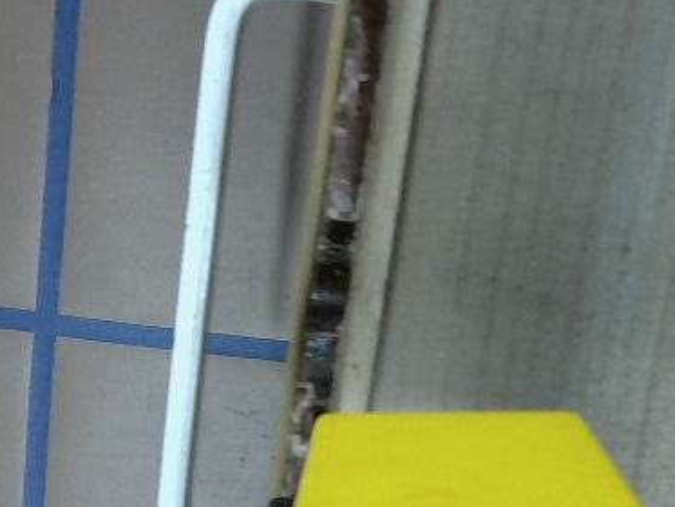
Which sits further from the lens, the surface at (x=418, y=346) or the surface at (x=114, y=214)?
The surface at (x=114, y=214).
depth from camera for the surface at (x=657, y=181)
0.243 m.
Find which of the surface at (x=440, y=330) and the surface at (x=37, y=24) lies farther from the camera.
The surface at (x=37, y=24).
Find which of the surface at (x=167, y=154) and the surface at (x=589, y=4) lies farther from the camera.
The surface at (x=167, y=154).
